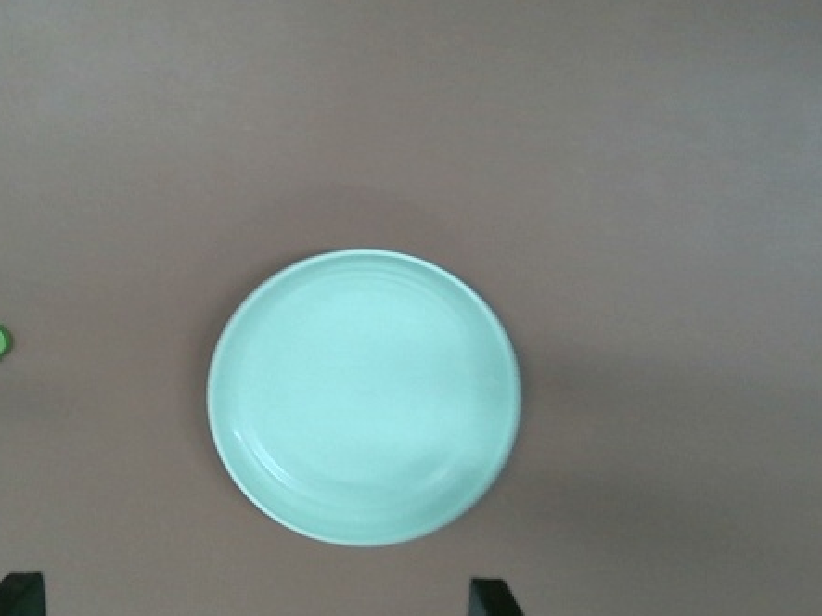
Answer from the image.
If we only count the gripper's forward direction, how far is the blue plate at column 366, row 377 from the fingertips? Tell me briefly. 31.6 centimetres forward.
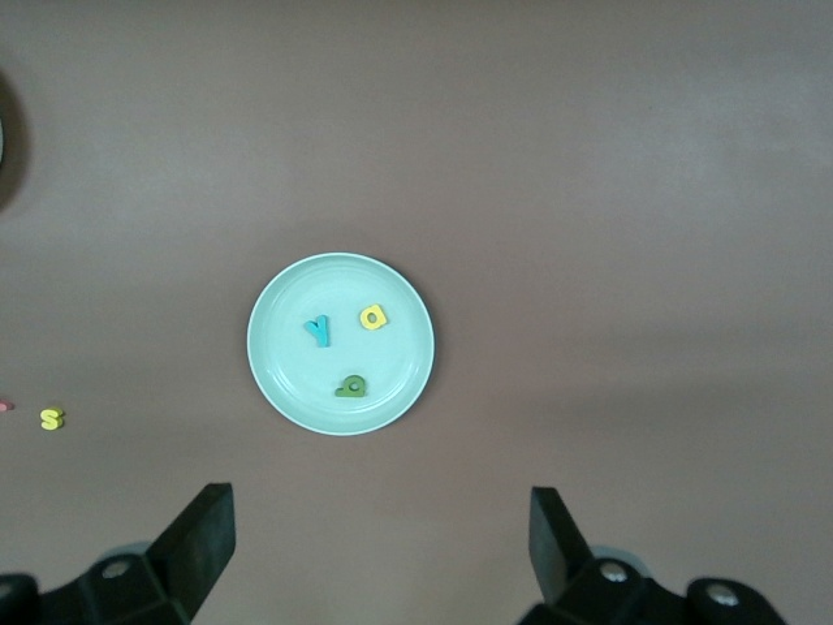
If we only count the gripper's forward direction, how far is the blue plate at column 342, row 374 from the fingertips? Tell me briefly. 39.3 centimetres forward.
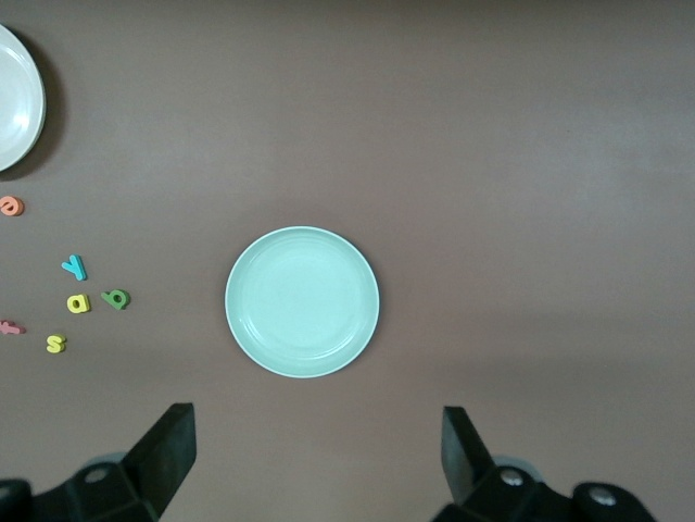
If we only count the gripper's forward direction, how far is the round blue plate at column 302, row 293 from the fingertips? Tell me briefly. 39.6 centimetres forward.
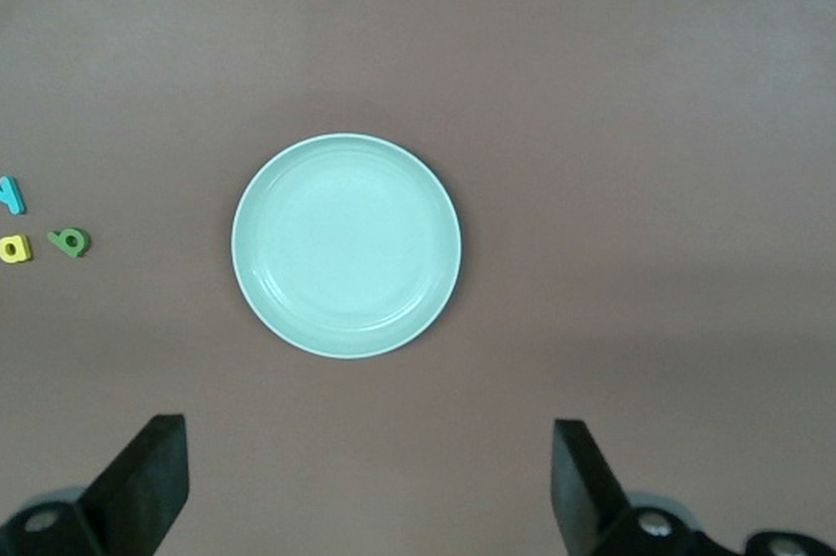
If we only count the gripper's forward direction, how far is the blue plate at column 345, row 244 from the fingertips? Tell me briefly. 39.4 centimetres forward.
